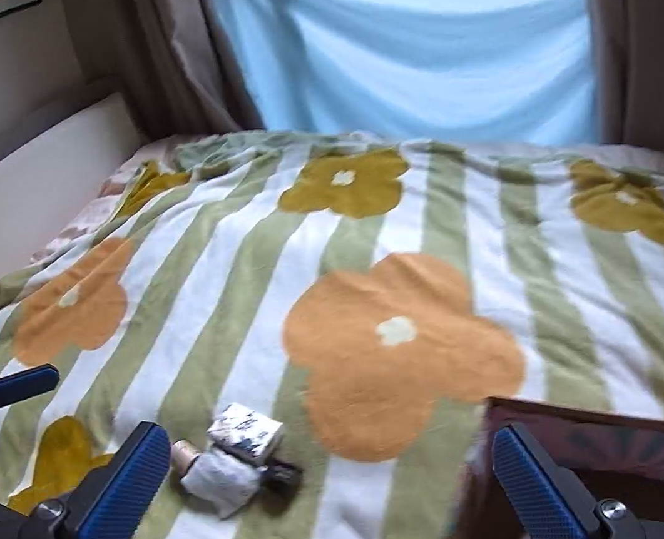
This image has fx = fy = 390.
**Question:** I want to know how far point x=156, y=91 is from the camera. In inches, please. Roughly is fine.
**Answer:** 43

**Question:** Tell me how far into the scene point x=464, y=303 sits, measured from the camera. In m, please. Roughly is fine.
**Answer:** 0.44

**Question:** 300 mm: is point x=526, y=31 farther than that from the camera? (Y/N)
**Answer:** Y.

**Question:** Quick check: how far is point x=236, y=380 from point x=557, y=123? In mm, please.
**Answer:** 1061

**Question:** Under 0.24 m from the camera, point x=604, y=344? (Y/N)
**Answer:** N.

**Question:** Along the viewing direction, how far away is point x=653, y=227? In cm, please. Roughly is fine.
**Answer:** 48

